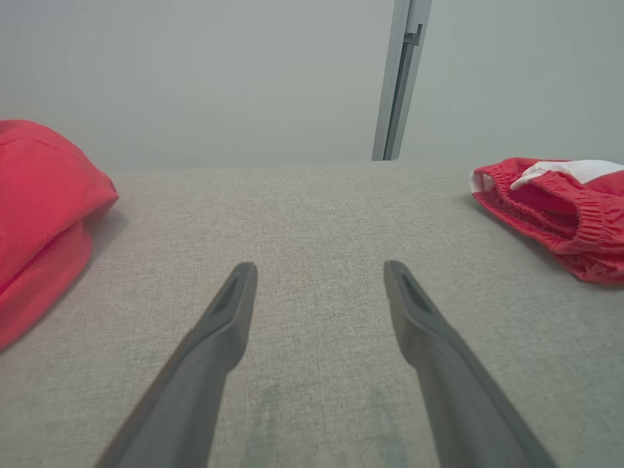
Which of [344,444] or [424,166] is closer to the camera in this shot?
[344,444]

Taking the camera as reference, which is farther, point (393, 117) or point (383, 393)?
point (393, 117)

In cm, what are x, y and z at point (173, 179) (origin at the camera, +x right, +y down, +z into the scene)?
(-14.2, -5.6, 33.7)

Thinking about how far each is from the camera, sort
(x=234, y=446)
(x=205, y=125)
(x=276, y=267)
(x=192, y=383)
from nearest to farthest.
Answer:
(x=192, y=383), (x=234, y=446), (x=276, y=267), (x=205, y=125)

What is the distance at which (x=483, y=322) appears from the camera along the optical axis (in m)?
0.17

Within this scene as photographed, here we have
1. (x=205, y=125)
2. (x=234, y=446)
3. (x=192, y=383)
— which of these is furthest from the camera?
(x=205, y=125)

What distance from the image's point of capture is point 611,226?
18.4 centimetres

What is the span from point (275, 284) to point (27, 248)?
13.1cm

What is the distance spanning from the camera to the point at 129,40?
1.667 ft

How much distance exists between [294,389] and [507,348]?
0.11 metres

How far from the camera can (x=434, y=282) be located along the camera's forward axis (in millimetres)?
199

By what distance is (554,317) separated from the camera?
0.582 feet

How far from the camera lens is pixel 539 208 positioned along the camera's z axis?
9.06 inches

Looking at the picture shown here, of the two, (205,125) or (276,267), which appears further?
(205,125)

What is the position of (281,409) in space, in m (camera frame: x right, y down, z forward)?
(-0.013, 0.076, 0.135)

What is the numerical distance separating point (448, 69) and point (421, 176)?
0.43m

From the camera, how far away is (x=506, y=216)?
0.818ft

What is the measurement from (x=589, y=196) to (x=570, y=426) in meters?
0.15

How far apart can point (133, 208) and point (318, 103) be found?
0.45 m

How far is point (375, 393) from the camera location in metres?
0.14

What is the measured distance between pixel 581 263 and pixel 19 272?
1.100ft

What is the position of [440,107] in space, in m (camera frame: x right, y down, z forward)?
(0.278, -0.274, 0.688)

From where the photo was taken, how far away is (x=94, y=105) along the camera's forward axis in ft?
1.80
